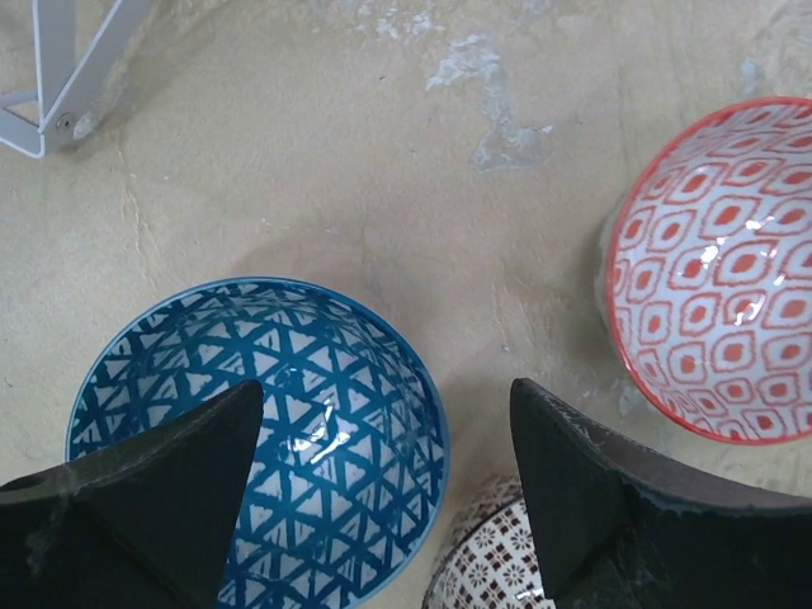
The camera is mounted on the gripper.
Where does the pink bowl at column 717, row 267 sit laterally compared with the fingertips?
Right by 14.0 cm

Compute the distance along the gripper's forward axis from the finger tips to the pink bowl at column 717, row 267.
7.3 cm

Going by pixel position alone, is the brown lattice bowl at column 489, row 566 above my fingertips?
No

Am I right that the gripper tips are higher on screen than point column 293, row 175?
No

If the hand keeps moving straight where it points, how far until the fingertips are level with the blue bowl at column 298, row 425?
1.9 cm

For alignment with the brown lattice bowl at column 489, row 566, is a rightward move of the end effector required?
Yes

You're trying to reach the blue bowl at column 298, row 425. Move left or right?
Left

